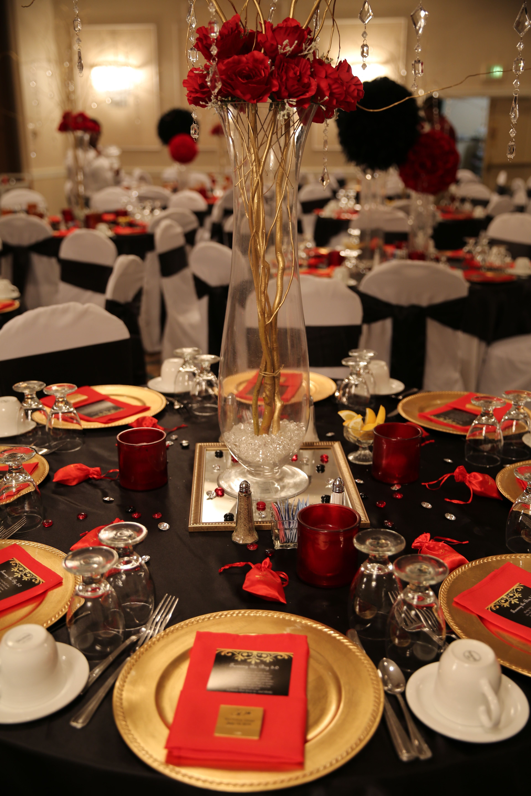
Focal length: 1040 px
farther one between the red cloth napkin seen at [209, 704] and the tall clear glass vase seen at [265, 303] ... The tall clear glass vase.
the tall clear glass vase seen at [265, 303] long side ... 2ft.
the stemmed glass seen at [416, 613]/the white chair cover seen at [419, 294] farther from lens ... The white chair cover.
